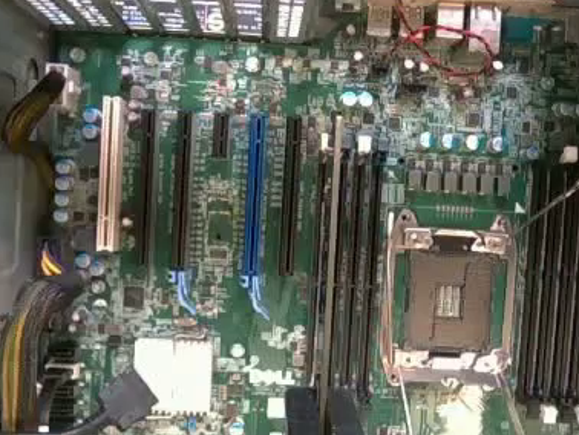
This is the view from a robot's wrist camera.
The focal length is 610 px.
The point at (32, 360) or the socket near (452, 304), farther from camera? Answer in a sentence.
Answer:
Of the point at (32, 360) and the socket near (452, 304), the one with the larger depth is the socket near (452, 304).
Quick one: depth of the point at (451, 432)? Answer in a sentence.
Answer:
Along the camera's viewing axis, the point at (451, 432) is 35.1 cm out.
If I'm looking through this camera, how far away is the point at (37, 403)? Answer in a sentence.
Answer:
Seen from the camera, the point at (37, 403) lies at a depth of 27.2 cm.
Give me the depth of the point at (458, 138). Answer in a sentence.
Answer:
The depth of the point at (458, 138) is 34.8 cm.
The point at (219, 127) is how far from the camera? Answer in a sentence.
Answer:
The point at (219, 127) sits 33.5 cm from the camera.
depth from camera for the point at (448, 19)
Answer in a sentence.
Answer:
The distance between the camera and the point at (448, 19) comes out to 31.8 cm.
Need depth of the point at (155, 213) from the camera. Answer in a sentence.
Answer:
The range from the camera to the point at (155, 213) is 33.8 cm.
